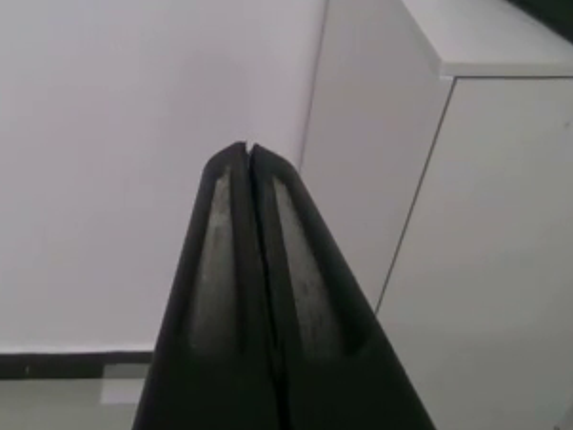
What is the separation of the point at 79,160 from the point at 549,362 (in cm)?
56.9

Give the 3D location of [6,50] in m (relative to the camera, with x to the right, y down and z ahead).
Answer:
(-0.307, -0.181, 0.643)

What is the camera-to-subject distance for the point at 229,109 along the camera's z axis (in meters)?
0.743

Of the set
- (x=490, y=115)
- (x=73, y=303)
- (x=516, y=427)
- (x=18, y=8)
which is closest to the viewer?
(x=490, y=115)

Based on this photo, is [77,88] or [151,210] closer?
[77,88]

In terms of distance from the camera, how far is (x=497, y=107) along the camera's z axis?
16.24 inches

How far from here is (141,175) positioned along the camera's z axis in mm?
792

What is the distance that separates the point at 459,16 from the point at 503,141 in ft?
0.298

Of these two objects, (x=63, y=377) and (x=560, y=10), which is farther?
(x=63, y=377)

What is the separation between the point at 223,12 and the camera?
0.658 m

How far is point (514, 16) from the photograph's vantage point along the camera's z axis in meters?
0.450

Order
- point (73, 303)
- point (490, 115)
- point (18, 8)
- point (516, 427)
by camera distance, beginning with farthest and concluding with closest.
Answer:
point (73, 303) > point (516, 427) > point (18, 8) > point (490, 115)

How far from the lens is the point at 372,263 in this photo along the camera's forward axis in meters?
0.545

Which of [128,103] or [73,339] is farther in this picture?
[73,339]

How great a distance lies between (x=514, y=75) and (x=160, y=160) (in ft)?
1.583

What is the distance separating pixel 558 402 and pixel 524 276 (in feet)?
0.877

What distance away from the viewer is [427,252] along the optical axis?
0.498 meters

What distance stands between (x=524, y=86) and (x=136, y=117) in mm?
458

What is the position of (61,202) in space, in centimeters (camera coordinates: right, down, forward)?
(-30.2, -1.6, 80.4)

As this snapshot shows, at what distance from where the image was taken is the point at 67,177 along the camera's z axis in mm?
777

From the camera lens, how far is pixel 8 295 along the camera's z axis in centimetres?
91.6

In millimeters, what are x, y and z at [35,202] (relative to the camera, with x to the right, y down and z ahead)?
(-336, -16, 797)

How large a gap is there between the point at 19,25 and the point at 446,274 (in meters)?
0.490
